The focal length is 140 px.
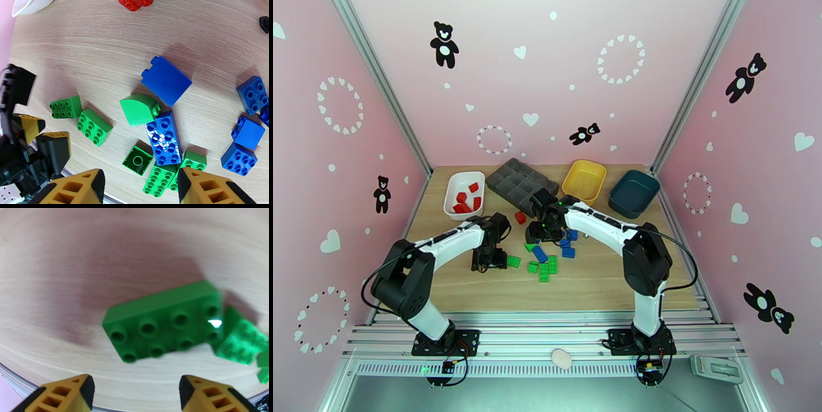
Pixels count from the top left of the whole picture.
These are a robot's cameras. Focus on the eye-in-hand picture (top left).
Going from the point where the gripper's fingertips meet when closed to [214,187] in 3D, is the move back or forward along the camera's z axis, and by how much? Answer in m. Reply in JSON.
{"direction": "back", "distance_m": 0.028}

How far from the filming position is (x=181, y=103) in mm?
159

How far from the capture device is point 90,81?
19.3 cm

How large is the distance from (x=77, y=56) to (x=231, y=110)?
0.22 m

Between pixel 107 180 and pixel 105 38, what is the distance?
0.809 feet

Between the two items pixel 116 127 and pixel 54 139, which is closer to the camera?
pixel 54 139

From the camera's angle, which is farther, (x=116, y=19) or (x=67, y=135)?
(x=67, y=135)

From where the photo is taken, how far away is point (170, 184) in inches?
6.78

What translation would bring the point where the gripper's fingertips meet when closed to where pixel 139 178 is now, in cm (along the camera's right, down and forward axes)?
(-0.1, 7.2, 12.4)

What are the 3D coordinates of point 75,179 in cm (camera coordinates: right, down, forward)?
(-3.8, 4.4, 6.9)

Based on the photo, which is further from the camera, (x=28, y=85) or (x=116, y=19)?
(x=116, y=19)

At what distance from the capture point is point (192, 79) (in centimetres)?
14.7

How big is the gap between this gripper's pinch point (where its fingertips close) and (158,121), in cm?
7.3

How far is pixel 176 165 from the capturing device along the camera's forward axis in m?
0.18

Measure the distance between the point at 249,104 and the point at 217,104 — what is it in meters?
0.04

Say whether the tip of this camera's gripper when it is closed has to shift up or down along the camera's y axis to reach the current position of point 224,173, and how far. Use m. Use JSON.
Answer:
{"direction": "down", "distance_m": 0.052}

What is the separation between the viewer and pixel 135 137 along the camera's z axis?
0.632 feet

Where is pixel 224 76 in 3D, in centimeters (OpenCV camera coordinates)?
(9.5, -3.3, 13.3)

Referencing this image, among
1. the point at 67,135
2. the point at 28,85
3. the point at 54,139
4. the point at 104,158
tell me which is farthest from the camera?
the point at 104,158

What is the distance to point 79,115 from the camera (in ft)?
0.67

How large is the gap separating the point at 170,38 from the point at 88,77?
4.88 inches

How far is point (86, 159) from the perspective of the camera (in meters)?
0.24

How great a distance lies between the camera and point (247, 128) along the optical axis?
12.2 centimetres

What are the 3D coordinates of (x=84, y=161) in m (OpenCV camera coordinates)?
(-0.107, 0.110, 0.250)

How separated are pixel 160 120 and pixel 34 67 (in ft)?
0.95

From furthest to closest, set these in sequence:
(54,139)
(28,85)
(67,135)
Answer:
(67,135) → (54,139) → (28,85)

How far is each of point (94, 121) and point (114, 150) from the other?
0.06 metres
